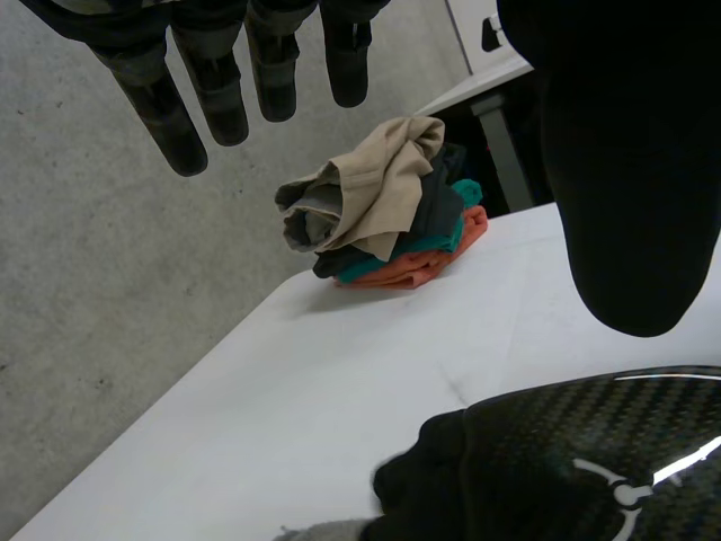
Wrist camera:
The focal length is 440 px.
Guess how far the spot at column 272, row 434 is from the lens.
A) 0.787 meters
B) 1.370 meters
C) 0.452 meters
=> C) 0.452 meters
The spot at column 316, row 78 is how far from the camera?
A) 0.831 meters
B) 1.784 meters
C) 1.217 meters
=> C) 1.217 meters
How far back from the lens is the spot at column 557, row 349?
A) 0.379 meters
B) 2.164 meters
C) 0.677 meters
D) 1.211 meters
=> A) 0.379 meters
Can you tell me whether the spot at column 151, row 367 or the spot at column 415, row 231 is closer to the camera?
A) the spot at column 151, row 367
B) the spot at column 415, row 231
=> B) the spot at column 415, row 231
In the actual world, the spot at column 91, row 81 is how far from the spot at column 63, row 194?
A) 0.202 meters
B) 0.303 meters
=> A) 0.202 meters
What is the direct line distance between the spot at column 316, row 78 and the spot at column 415, row 231?
A) 0.367 meters
B) 0.244 meters
C) 0.553 meters
D) 0.832 meters
=> D) 0.832 meters
How far off is the spot at column 91, row 81 from whoever took this picture?
A) 0.693 meters
B) 2.198 meters
C) 1.018 meters
D) 1.496 meters
=> A) 0.693 meters
